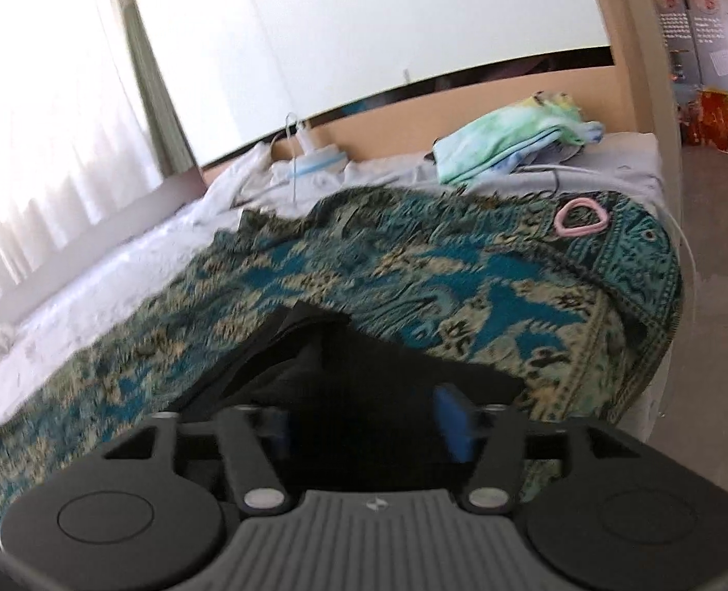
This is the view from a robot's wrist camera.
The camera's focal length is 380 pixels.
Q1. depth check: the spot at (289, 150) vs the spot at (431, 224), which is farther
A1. the spot at (289, 150)

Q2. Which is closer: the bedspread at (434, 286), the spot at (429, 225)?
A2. the bedspread at (434, 286)

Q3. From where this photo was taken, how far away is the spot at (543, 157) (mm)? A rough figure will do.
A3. 389 mm

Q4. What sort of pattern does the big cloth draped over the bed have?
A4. It has an ornate floral and paisley-like pattern.

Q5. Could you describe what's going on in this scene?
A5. A black gripper is in front of a bed covered with white bedding and a patterned teal and beige cloth. A black fabric item, a pink ring-shaped object and a bundle of pastel-coloured cloth rest on the bed. There is a curtained window on the left and a strip of floor on the right.

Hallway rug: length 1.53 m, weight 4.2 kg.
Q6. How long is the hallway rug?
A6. 1.53 m

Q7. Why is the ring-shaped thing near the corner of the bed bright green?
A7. It isn't green; the ring-shaped thing is pink.

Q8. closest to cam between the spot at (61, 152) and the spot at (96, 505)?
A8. the spot at (96, 505)

